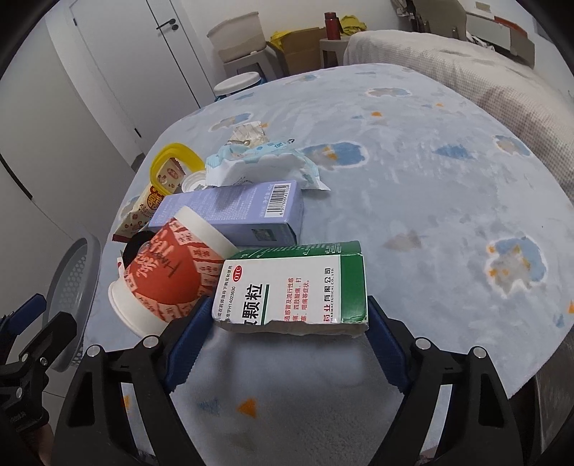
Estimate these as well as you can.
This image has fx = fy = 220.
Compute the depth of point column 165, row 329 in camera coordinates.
8.0cm.

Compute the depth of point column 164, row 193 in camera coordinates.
23.0cm.

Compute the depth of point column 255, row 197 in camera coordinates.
17.0cm.

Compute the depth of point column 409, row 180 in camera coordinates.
18.1cm.

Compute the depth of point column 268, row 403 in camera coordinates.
11.2cm.

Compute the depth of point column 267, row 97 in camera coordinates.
39.5cm.

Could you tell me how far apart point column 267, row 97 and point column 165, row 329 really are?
46.3cm.

